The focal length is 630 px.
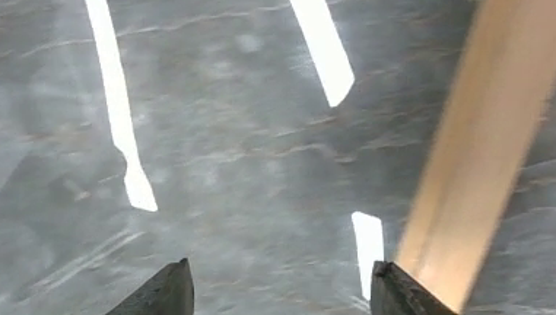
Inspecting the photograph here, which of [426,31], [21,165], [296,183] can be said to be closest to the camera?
[426,31]

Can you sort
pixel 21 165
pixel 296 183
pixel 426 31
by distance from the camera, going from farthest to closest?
pixel 21 165
pixel 296 183
pixel 426 31

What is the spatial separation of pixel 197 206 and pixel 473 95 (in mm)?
91

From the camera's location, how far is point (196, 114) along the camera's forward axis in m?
0.193

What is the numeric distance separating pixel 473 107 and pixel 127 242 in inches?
4.78

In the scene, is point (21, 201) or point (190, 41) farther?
point (21, 201)

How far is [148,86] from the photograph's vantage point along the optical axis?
0.638 feet

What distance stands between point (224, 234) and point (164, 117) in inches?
1.65

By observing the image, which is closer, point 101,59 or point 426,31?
point 426,31

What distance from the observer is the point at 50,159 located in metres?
0.213

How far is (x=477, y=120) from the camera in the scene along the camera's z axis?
172 millimetres

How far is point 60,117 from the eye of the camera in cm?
20.6

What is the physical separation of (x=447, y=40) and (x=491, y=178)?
0.133 feet

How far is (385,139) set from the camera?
0.180 m

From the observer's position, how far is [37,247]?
227 millimetres

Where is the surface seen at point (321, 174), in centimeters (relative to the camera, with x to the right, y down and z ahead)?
(1.3, 0.5, 18.9)

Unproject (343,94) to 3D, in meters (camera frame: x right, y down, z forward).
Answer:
(0.019, -0.018, 0.179)

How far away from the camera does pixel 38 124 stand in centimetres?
20.9

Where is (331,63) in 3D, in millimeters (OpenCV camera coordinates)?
(15, -26, 177)

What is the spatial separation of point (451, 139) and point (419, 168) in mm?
12

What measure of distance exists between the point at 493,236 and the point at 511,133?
3.2cm

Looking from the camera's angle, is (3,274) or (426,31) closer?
(426,31)

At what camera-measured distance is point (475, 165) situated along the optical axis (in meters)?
0.176
